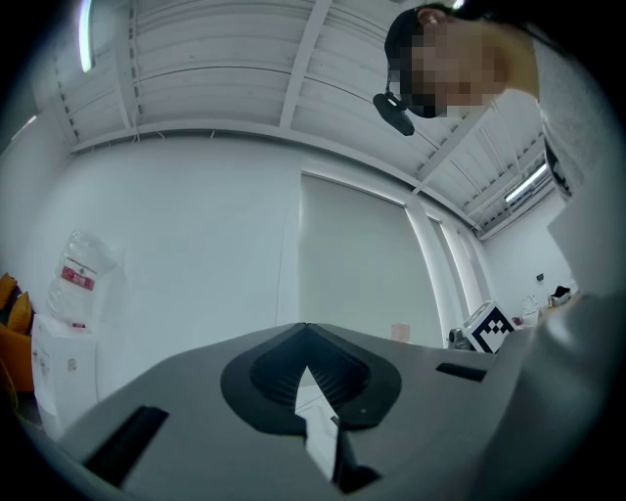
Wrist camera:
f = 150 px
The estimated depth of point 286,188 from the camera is 106 centimetres.
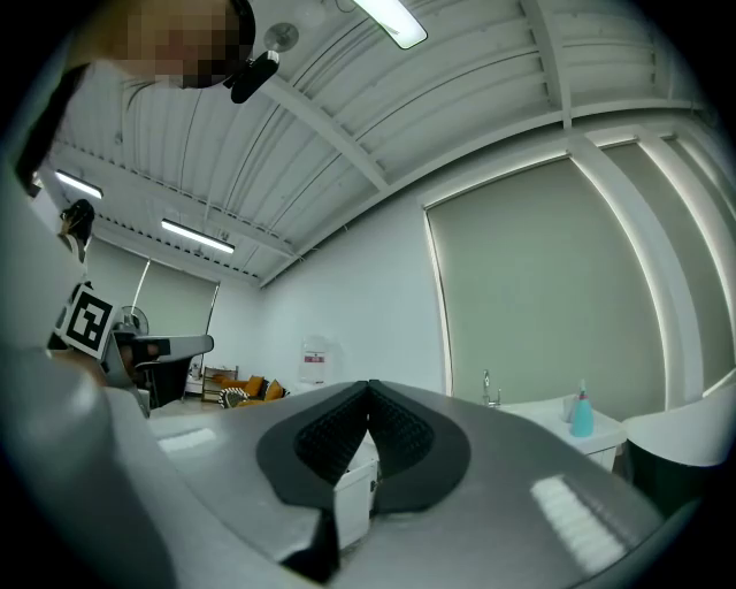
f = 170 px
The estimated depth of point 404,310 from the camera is 132 centimetres.
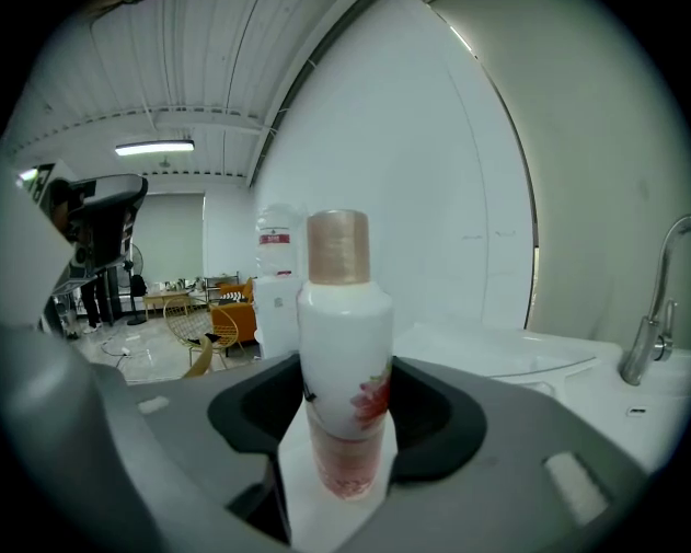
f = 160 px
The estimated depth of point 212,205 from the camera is 278 centimetres.
